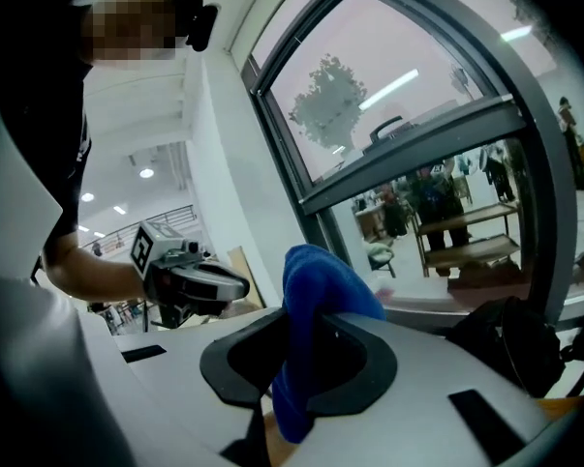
lens-to-blue cloth at column 317, row 276 distance (millimeters): 95
spatial distance the blue cloth at column 317, row 276 to the surface at column 310, row 164 (millimeters): 679
the surface at column 209, row 140 z distance from camera (millimeters): 755
which farther the surface at column 247, row 142 vs the surface at column 315, row 117: surface at column 247, row 142
distance from the surface at column 247, row 142 to the surface at column 226, row 257 (millimeters): 1271
depth margin the surface at column 233, row 155 over the surface at column 245, row 283 (millimeters): 438
the surface at column 226, row 257 observed depth (millimeters): 1566
3D dist the surface at column 209, row 140 to the surface at column 315, row 117 (millimeters): 643
